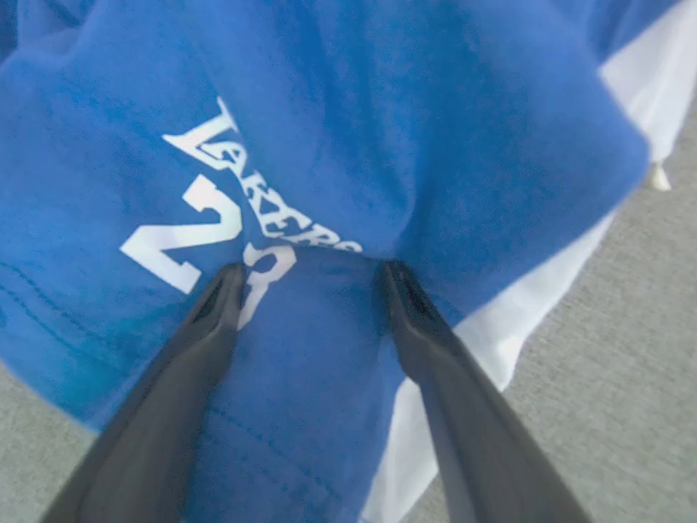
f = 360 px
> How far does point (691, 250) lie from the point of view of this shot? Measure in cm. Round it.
11 centimetres
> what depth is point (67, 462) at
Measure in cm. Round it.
10 centimetres
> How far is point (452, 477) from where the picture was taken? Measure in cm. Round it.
7 centimetres
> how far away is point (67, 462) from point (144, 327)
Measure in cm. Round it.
6 centimetres
